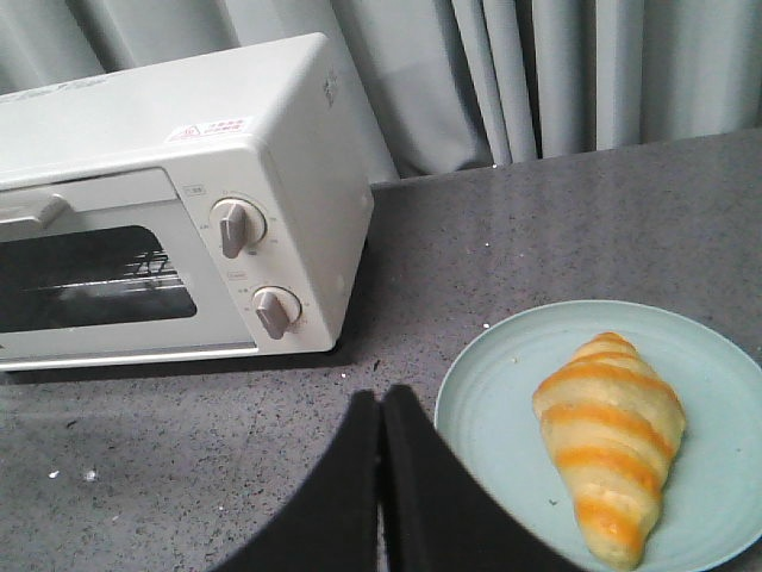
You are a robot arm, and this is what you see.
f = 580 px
Q: Determine how far the end effector tips are from the bread. Answer in centimeters. No need to be exact. Number only.
A: 24
Q: Estimate how far the pale green plate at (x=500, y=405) sits to the left or right of the gripper tips. Answer in centimeters. No need to be exact. Number only. Positive means right.
A: 8
Q: I need the approach-axis distance from the fingertips to the pale green plate. Answer in centimeters. No need to be exact. Number only.
A: 24
